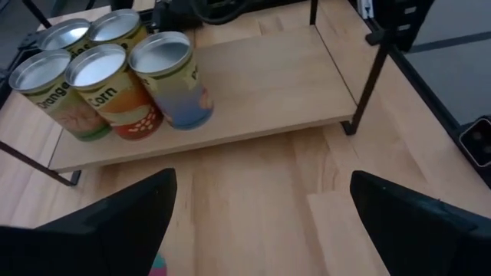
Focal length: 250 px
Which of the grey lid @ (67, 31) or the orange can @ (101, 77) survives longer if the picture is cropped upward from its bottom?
the grey lid
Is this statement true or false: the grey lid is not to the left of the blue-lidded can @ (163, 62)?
false
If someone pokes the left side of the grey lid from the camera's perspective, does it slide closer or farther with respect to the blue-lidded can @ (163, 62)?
closer
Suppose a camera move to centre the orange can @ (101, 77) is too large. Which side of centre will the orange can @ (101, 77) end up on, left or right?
right
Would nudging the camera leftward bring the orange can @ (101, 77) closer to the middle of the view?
yes
